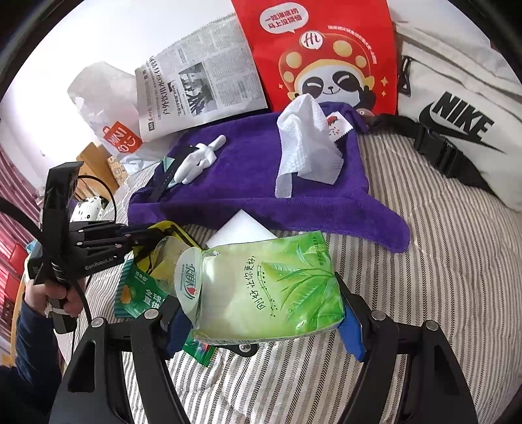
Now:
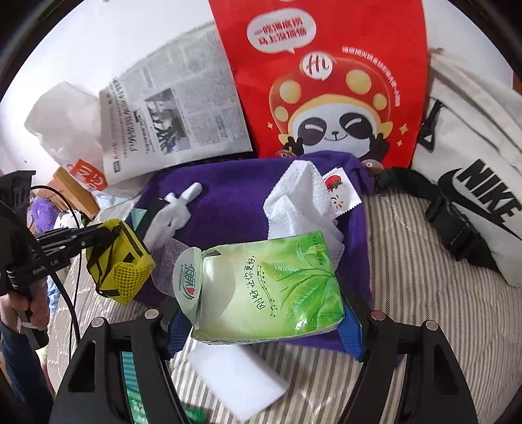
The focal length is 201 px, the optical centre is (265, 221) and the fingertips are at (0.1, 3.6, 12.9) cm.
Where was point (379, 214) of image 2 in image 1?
[373, 145]
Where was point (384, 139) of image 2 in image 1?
[370, 90]
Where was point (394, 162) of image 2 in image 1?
[382, 110]
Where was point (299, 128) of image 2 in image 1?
[302, 86]
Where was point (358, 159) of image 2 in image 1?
[351, 107]
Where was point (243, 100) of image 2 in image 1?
[259, 69]
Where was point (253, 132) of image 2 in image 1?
[267, 92]
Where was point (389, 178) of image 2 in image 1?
[378, 119]
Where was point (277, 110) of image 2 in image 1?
[285, 74]
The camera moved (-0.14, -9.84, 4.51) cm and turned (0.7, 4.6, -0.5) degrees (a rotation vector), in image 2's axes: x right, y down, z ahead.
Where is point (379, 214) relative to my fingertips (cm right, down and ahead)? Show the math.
In image 1: (373, 145)
Lens distortion: too large to triangulate
Estimated depth ~ 21.9 cm
Right of the camera ~ 14.1 cm
Down from the camera ~ -0.9 cm
Offset = (right, down, depth) - fingertips = (14.1, -0.9, 21.9) - (0.1, 3.6, 12.9) = (14.0, -4.5, 9.0) cm
Between the fingers? no
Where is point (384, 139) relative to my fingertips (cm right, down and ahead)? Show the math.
In image 1: (370, 90)
Lens distortion: too large to triangulate
Estimated depth ~ 20.3 cm
Right of the camera ~ 14.8 cm
Down from the camera ~ -10.2 cm
Offset = (right, down, depth) - fingertips = (14.8, -10.2, 20.3) - (0.1, 3.6, 12.9) = (14.7, -13.8, 7.4) cm
Between the fingers? no
